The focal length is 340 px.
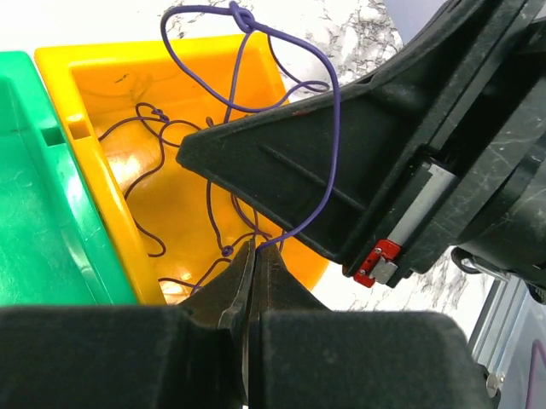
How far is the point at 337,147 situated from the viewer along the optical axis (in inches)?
4.60

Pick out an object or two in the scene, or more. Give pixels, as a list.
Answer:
- separate thin purple cable (242,16)

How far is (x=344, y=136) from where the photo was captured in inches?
4.64

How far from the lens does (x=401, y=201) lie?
0.344 feet

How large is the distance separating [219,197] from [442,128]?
6.93 inches

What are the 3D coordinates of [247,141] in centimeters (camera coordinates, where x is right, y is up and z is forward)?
(-1.0, 2.5, 12.8)

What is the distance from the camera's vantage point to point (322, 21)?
33.1 cm

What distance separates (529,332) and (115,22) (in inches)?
26.88

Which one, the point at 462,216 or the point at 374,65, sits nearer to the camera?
the point at 462,216

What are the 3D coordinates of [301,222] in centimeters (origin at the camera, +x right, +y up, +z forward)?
(1.0, -0.6, 12.9)

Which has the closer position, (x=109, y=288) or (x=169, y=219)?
(x=109, y=288)

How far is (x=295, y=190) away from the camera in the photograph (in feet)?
0.42

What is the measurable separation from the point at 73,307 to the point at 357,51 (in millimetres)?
386

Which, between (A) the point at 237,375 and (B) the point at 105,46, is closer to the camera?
(A) the point at 237,375

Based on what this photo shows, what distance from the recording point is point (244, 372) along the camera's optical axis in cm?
6.4

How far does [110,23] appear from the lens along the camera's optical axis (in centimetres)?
22.0

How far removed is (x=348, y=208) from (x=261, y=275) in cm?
4.4

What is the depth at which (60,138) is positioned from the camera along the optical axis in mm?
132
